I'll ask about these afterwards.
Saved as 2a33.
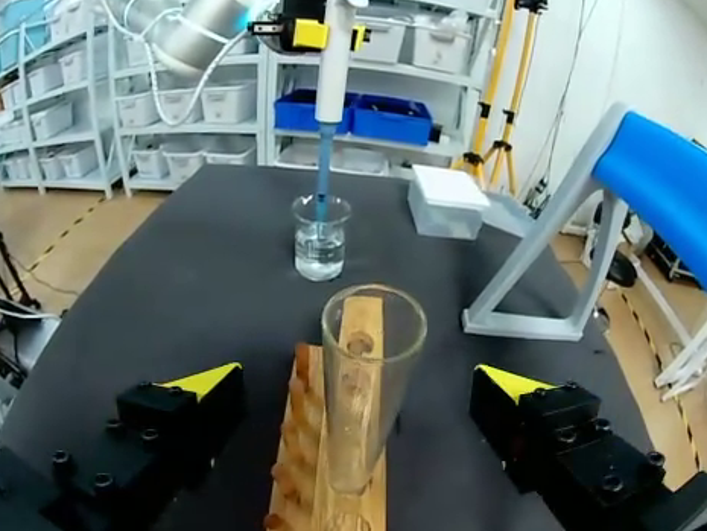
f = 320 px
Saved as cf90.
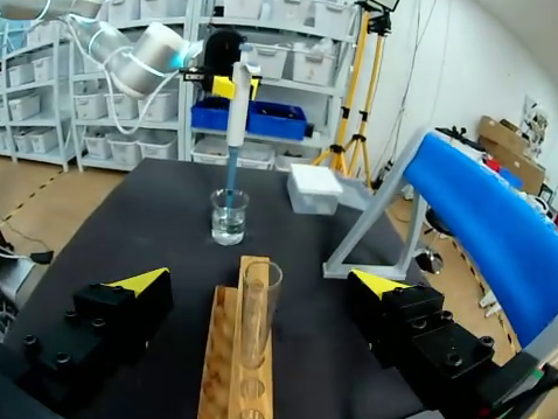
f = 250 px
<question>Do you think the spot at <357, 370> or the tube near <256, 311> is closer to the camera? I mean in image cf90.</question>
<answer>tube near <256, 311></answer>
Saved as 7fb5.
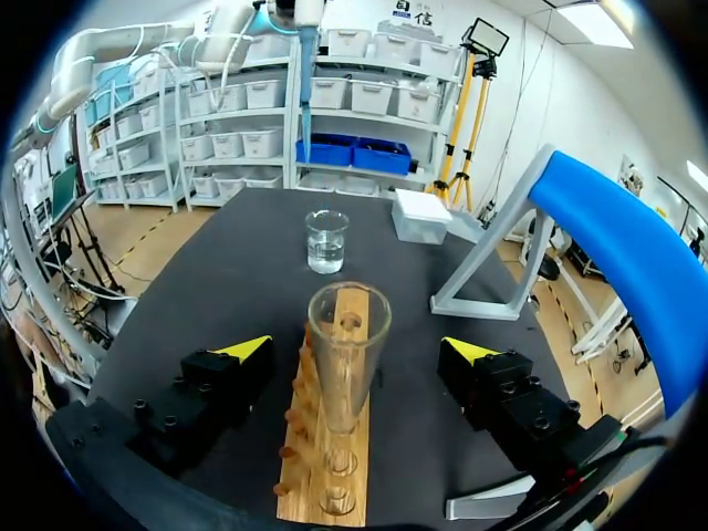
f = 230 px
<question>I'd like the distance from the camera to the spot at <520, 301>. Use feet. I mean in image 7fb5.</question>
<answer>1.0</answer>
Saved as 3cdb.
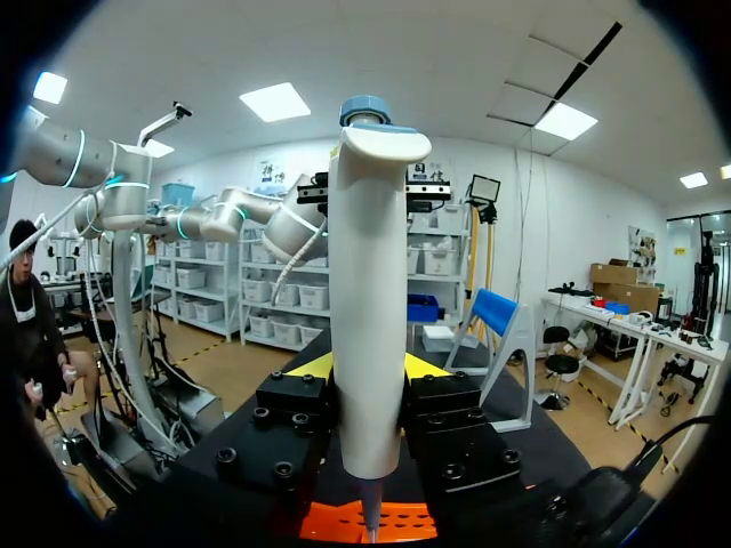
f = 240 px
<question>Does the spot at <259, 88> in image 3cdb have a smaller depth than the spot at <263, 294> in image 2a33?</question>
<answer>No.</answer>
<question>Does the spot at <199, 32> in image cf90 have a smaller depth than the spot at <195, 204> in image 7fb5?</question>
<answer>Yes.</answer>
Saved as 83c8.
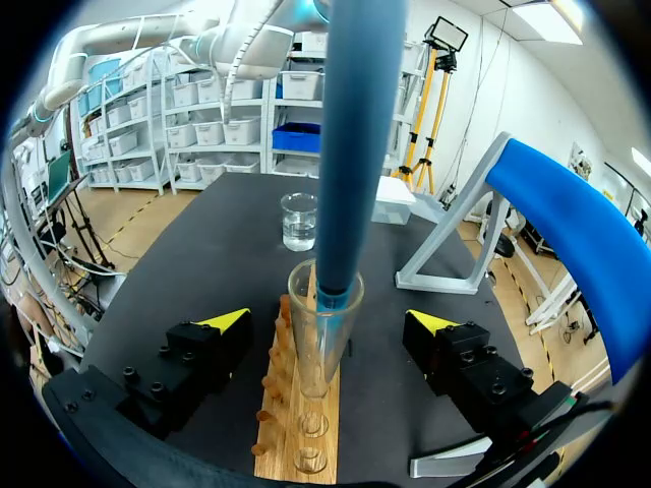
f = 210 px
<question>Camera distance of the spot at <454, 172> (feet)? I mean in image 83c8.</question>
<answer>7.0</answer>
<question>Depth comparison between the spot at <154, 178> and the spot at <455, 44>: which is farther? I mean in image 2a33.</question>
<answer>spot at <154, 178></answer>
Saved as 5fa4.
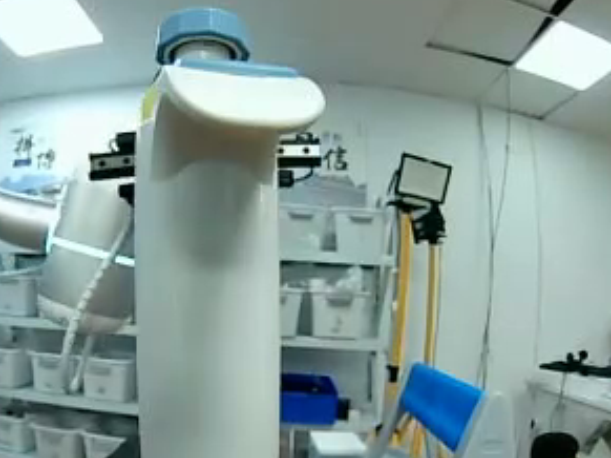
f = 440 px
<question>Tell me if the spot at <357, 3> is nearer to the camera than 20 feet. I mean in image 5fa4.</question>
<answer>Yes.</answer>
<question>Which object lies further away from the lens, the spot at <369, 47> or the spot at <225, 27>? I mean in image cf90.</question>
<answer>spot at <369, 47></answer>
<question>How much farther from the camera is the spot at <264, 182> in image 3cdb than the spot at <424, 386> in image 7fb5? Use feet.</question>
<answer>8.7</answer>
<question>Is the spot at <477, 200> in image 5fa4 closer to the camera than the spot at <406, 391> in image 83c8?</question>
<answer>No.</answer>
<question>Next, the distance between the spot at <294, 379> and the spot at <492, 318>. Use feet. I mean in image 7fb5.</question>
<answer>1.0</answer>
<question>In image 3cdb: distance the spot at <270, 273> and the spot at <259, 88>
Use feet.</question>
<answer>7.1</answer>
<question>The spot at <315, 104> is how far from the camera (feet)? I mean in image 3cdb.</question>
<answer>6.7</answer>
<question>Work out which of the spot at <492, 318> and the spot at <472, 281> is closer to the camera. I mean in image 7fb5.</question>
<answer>spot at <492, 318></answer>
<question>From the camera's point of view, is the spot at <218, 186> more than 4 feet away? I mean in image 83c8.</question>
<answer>No.</answer>
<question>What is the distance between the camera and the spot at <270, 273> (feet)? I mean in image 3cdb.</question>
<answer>9.4</answer>
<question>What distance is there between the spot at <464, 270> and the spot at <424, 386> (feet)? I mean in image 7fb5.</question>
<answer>0.5</answer>
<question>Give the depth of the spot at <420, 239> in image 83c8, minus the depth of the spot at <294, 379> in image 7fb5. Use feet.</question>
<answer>0.8</answer>
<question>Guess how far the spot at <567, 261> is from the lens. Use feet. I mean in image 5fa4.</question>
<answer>9.5</answer>
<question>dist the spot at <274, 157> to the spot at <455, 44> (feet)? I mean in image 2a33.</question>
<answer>3.9</answer>
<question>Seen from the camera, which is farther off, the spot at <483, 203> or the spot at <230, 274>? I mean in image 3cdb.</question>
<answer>spot at <230, 274></answer>
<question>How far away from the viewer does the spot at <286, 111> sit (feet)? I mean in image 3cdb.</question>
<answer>6.8</answer>
